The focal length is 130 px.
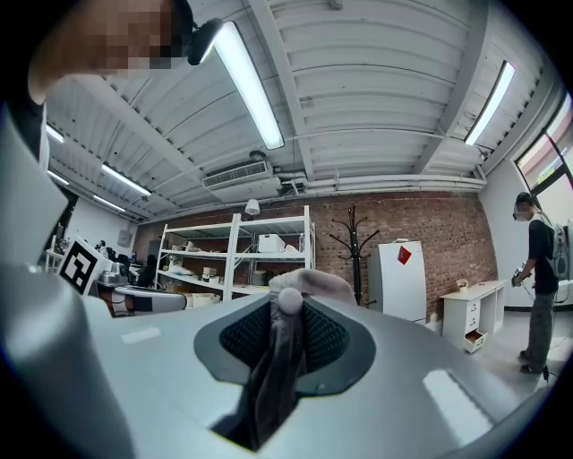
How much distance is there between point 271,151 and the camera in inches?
70.36

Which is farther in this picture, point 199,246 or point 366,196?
point 199,246

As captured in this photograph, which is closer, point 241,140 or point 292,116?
point 292,116

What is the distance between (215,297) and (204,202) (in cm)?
234.8

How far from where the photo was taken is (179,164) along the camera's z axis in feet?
5.540

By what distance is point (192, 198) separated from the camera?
3.055 m

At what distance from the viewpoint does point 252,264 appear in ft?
6.816

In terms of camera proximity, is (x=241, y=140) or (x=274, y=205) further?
(x=274, y=205)

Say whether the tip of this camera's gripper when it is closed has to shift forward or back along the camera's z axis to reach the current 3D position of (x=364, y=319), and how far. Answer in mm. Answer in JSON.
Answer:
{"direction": "back", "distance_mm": 47}

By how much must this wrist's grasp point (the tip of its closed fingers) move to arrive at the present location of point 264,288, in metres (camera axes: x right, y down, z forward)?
(-0.287, 0.688, 1.415)

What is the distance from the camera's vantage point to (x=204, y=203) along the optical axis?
9.977 feet

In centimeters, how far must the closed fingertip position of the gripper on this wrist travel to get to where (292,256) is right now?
130.3

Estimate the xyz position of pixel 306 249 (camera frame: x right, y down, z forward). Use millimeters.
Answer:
(185, 237, 1373)

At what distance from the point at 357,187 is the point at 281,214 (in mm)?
1331

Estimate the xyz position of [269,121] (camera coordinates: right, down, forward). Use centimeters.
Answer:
(-18.0, -95.6, 102.5)

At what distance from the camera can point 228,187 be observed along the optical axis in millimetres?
2114

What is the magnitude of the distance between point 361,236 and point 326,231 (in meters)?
0.536

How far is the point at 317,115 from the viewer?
4.067 feet

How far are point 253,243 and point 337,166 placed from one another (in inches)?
73.81

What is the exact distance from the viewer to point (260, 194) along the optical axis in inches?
90.83

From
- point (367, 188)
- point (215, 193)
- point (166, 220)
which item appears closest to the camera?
point (367, 188)

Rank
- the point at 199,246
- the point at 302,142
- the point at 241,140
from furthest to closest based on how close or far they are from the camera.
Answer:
the point at 199,246, the point at 241,140, the point at 302,142

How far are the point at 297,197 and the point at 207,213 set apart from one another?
7.188 ft

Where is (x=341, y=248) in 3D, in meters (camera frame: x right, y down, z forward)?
(0.781, 0.324, 1.896)

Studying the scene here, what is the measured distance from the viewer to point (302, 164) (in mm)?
2026

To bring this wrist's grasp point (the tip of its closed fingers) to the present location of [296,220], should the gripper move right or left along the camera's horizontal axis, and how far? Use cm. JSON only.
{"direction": "right", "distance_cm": 9.7}

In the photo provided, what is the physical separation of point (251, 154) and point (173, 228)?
3.579 m
